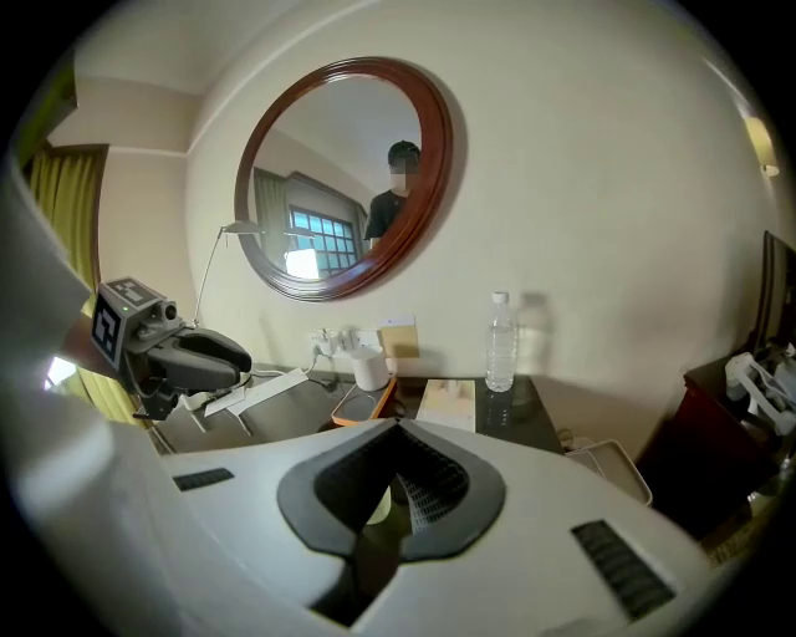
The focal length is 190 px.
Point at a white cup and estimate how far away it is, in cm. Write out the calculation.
Pixel: (368, 361)
Edge pixels: (353, 372), (386, 365)
Size in pixels = sqrt((386 - 353)^2 + (372 - 365)^2) = 34 px
True size ≈ 7.9 cm
Distance from the camera = focal length * true size / size in pixels = 190 * 7.9 / 34 = 44.1 cm
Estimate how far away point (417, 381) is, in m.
0.49
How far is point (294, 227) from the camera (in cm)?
49.8
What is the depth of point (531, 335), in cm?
39.2
